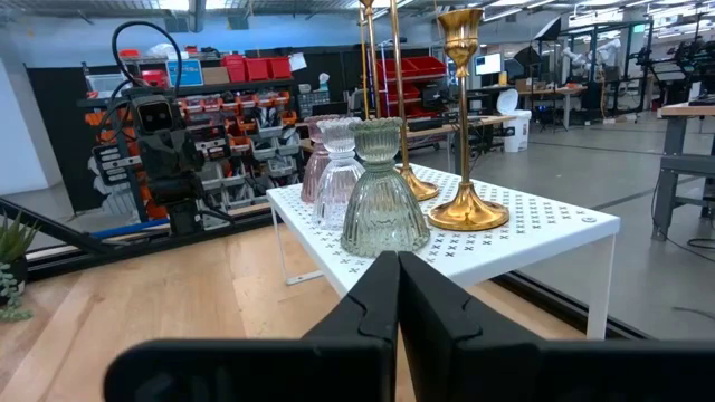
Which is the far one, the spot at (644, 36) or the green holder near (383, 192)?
The spot at (644, 36).

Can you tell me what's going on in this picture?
A robot gripper's camera looks at a small white table holding ribbed glass pieces and tall gold candlesticks, in a workshop with shelves of bins behind.

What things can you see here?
Glass holders, gold candlesticks, a white table, a robot arm, storage bins, a plant and workbenches.

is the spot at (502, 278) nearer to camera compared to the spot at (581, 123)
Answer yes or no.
Yes.

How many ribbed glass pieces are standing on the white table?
There are three of them.

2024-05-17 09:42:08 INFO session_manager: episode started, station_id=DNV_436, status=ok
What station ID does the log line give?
DNV_436

